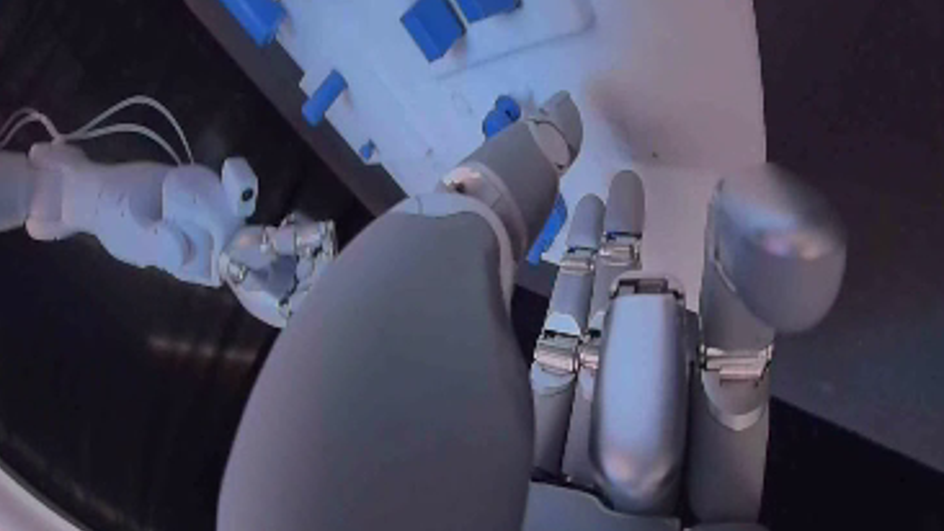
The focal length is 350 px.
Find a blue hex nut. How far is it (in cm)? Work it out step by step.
Position in the image: (434, 24)
Edges: (417, 0), (449, 46)
Size in the image = sqrt((449 - 417)^2 + (46 - 0)^2) = 56 px
Actual size: about 2.1 cm
Distance = focal length * actual size / size in the image = 350 * 2.1 / 56 = 13.1 cm
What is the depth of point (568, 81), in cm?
13.9
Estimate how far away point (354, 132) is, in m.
0.34
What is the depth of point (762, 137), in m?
0.10
